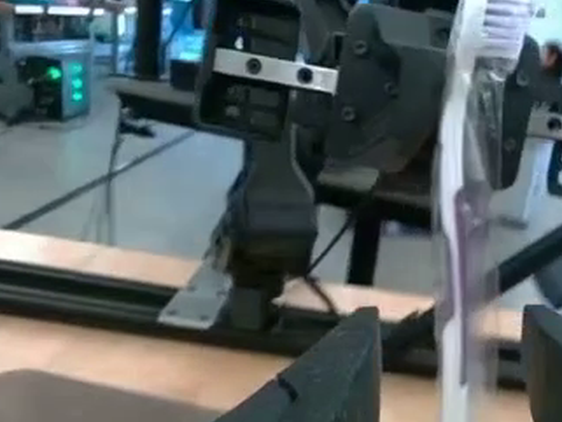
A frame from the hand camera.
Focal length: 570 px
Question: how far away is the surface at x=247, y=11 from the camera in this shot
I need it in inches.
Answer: 9

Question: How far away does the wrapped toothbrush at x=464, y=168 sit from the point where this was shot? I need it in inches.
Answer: 6

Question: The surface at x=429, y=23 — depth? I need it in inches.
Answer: 8

